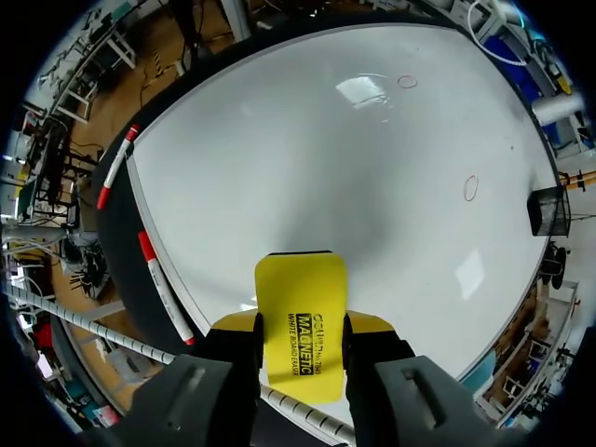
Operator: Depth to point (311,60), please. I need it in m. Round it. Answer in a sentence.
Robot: That's 0.19 metres.
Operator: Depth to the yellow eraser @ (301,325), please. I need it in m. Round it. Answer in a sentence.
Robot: That's 0.09 metres.
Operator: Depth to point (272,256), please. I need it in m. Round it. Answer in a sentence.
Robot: That's 0.10 metres.
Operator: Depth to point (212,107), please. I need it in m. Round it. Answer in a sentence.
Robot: That's 0.19 metres.
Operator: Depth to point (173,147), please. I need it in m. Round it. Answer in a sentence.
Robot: That's 0.18 metres.
